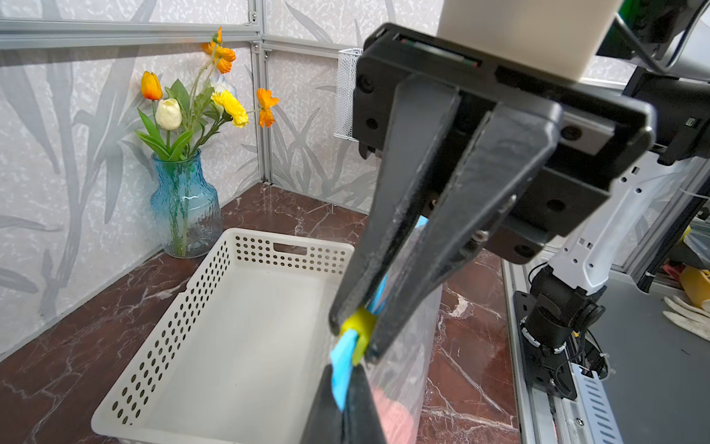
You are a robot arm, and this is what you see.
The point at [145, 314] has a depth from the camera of 49.5 centimeters.
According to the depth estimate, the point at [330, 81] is 78.6 centimeters from the camera.
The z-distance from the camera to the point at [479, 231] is 10.2 centimeters.
